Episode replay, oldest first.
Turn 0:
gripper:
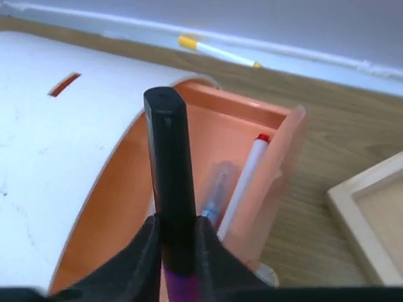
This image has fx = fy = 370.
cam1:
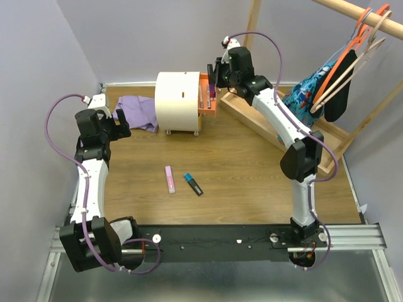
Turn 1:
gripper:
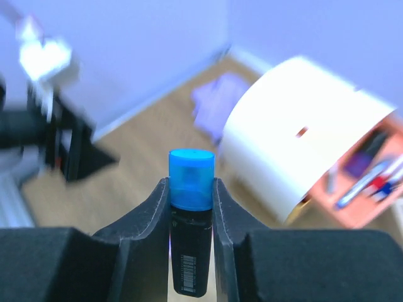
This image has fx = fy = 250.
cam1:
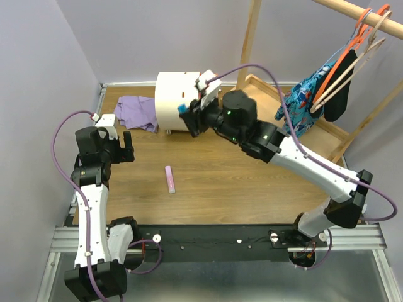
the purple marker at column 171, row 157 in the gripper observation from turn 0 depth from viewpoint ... 12.4 cm
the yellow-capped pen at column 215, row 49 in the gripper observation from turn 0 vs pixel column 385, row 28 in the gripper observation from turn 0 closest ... Pixel column 385, row 28 in the gripper observation from turn 0
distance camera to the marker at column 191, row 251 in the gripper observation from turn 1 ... 13.4 cm
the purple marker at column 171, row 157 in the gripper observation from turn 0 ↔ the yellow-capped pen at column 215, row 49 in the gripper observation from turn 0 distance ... 38.9 cm
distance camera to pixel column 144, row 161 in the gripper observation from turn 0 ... 24.9 cm
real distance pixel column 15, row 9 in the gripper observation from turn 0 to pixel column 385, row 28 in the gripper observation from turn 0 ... 56.4 cm
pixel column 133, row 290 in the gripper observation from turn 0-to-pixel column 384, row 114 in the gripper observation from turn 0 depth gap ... 32.6 cm
